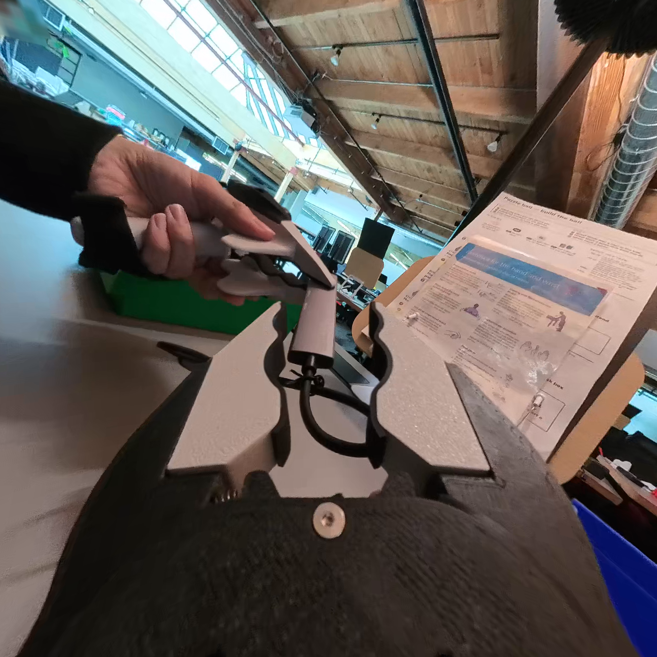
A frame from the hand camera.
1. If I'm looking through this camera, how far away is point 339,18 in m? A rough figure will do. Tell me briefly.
Somewhere near 3.4 metres.
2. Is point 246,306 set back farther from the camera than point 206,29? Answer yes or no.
no
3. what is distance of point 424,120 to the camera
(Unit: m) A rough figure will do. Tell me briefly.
Around 4.3 metres.
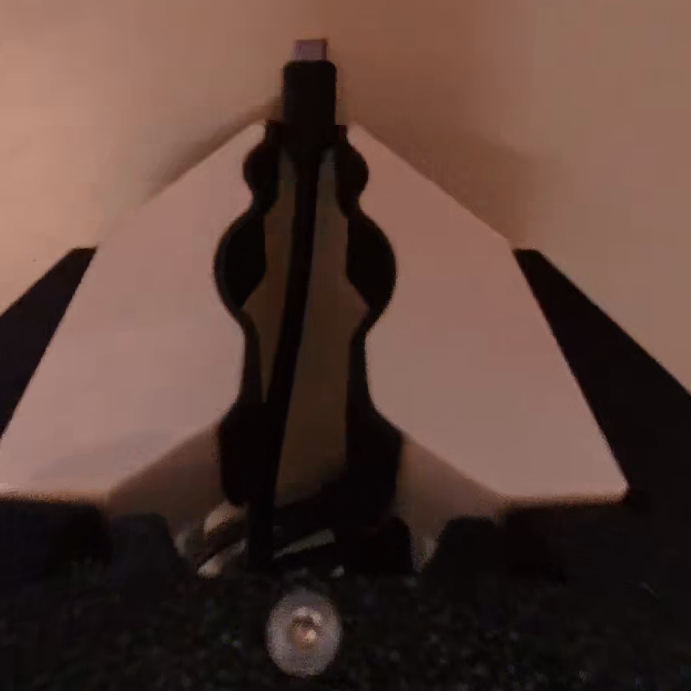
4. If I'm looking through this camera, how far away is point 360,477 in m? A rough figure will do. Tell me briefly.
Somewhere near 0.2 metres.
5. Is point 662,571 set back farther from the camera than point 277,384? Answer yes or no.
no
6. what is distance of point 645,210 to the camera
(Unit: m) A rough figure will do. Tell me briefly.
Around 0.2 metres.
